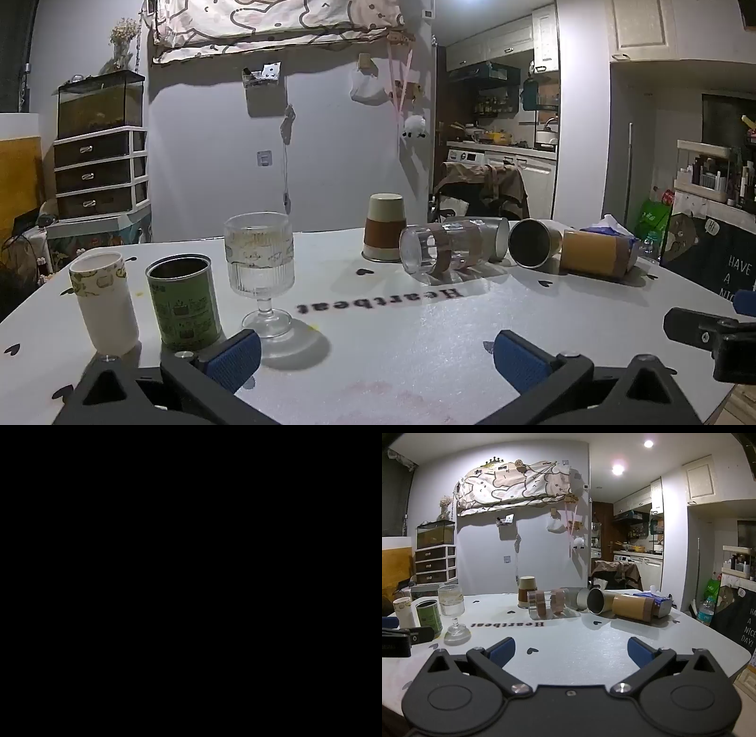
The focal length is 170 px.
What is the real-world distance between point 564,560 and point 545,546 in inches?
7.59

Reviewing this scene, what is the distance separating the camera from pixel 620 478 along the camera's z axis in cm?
193.8

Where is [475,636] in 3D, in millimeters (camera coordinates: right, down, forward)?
(-244, 102, 380)

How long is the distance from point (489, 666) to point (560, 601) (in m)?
0.447

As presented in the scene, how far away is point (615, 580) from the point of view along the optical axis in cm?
143.1

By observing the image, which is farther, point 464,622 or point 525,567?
point 525,567

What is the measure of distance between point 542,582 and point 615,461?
158.6 centimetres

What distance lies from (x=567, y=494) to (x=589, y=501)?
203mm

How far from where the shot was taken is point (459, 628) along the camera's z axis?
39.9 centimetres

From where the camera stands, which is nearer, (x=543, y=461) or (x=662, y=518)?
(x=543, y=461)

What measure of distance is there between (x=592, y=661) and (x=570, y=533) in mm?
1168

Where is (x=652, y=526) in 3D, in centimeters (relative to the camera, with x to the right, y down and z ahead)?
(139.0, -122.0, 265.4)

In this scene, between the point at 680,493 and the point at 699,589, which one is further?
the point at 699,589

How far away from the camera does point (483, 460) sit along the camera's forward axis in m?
0.995

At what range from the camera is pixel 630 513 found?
2.695m

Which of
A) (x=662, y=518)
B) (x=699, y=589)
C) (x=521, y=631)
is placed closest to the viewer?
(x=521, y=631)

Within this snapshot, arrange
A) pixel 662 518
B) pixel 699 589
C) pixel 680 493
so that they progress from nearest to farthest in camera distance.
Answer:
pixel 680 493
pixel 699 589
pixel 662 518

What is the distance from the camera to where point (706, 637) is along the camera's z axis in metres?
0.357

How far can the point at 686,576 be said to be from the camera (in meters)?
1.526

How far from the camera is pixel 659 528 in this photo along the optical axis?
206.9cm

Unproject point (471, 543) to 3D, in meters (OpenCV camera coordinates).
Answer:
(-0.819, -0.422, 1.190)

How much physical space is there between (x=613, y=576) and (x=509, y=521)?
3.113ft

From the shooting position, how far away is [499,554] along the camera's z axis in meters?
1.262
